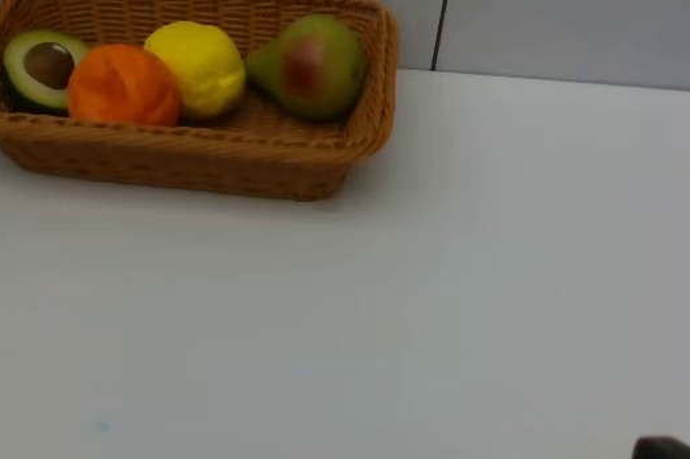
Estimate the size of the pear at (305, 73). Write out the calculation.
Actual size ~ 7.0 cm
Endpoints: (282, 104), (344, 24)
Size in pixels = sqrt((344 - 282)**2 + (104 - 24)**2) = 101 px
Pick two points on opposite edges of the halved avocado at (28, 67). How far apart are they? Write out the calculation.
Actual size ~ 4.6 cm
Endpoints: (3, 59), (67, 81)
Size in pixels = sqrt((67 - 3)**2 + (81 - 59)**2) = 68 px
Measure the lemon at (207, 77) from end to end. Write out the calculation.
Actual size ~ 6.8 cm
Endpoints: (176, 23), (226, 110)
Size in pixels = sqrt((226 - 176)**2 + (110 - 23)**2) = 100 px
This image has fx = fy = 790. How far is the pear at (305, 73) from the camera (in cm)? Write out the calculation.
Distance from the camera = focal length * actual size / size in pixels = 790 * 7.0 / 101 = 54.8 cm
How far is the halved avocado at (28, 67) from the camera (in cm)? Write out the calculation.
Distance from the camera = focal length * actual size / size in pixels = 790 * 4.6 / 68 = 53.4 cm
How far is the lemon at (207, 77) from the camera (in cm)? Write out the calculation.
Distance from the camera = focal length * actual size / size in pixels = 790 * 6.8 / 100 = 53.7 cm
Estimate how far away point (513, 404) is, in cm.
42.0
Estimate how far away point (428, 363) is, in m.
0.44
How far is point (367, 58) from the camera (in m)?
0.57
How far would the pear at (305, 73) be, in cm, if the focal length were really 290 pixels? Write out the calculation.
Distance from the camera = focal length * actual size / size in pixels = 290 * 7.0 / 101 = 20.1 cm
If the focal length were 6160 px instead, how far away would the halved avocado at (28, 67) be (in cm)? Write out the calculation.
Distance from the camera = focal length * actual size / size in pixels = 6160 * 4.6 / 68 = 416.7 cm
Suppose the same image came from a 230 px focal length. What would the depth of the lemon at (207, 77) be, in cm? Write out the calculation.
Distance from the camera = focal length * actual size / size in pixels = 230 * 6.8 / 100 = 15.6 cm
